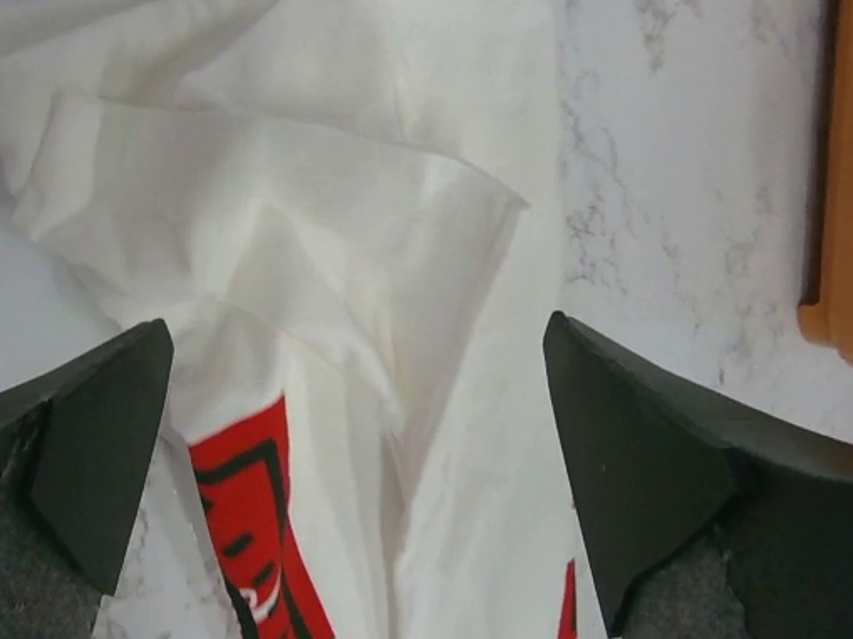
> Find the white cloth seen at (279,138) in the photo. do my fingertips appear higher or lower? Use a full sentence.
The fingertips are lower in the photo.
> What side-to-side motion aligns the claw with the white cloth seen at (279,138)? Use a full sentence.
The left/right gap between the gripper fingers and the white cloth seen at (279,138) measures 2.8 cm left.
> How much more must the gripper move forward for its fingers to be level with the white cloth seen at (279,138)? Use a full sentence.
The along-axis distance from the fingertips to the white cloth seen at (279,138) works out to 10.5 cm.
